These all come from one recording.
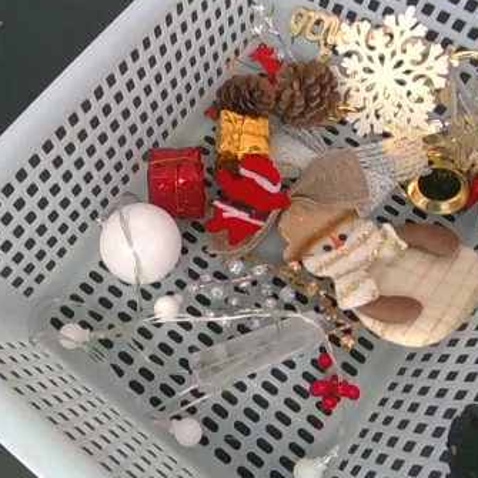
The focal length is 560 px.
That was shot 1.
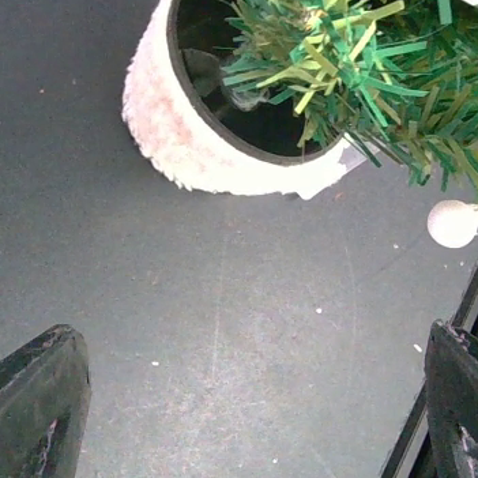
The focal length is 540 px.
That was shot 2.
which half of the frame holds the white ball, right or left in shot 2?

right

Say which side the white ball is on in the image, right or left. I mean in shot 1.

left

